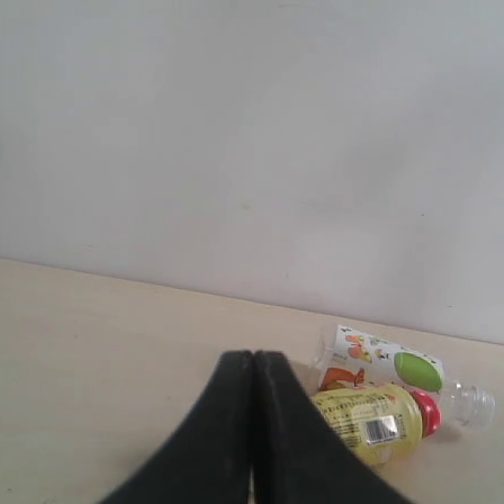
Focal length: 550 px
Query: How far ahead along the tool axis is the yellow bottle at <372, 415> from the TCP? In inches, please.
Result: 10.7
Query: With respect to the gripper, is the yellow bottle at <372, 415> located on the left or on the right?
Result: right
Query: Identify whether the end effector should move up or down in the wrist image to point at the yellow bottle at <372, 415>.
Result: down
